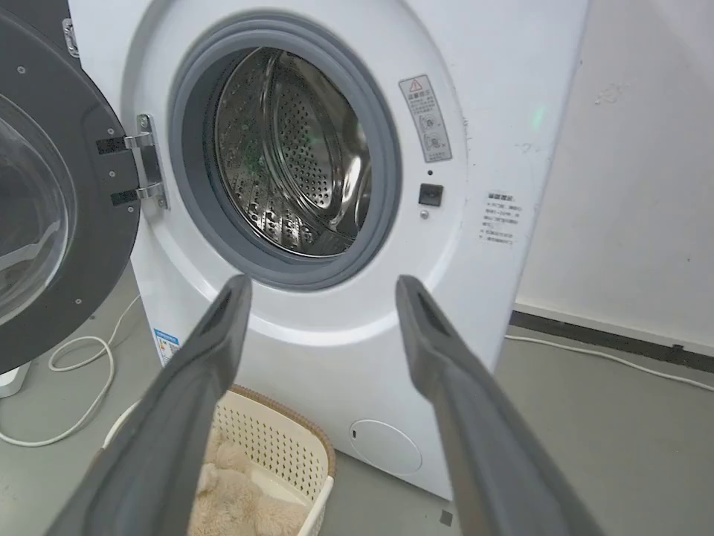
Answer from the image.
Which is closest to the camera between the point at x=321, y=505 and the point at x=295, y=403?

The point at x=321, y=505 is closer to the camera.

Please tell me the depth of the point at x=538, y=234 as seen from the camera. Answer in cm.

87.5 centimetres, roughly.

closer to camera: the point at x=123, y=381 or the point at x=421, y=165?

Going with the point at x=421, y=165.

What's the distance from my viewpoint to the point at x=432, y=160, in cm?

Maybe 37.1 centimetres.

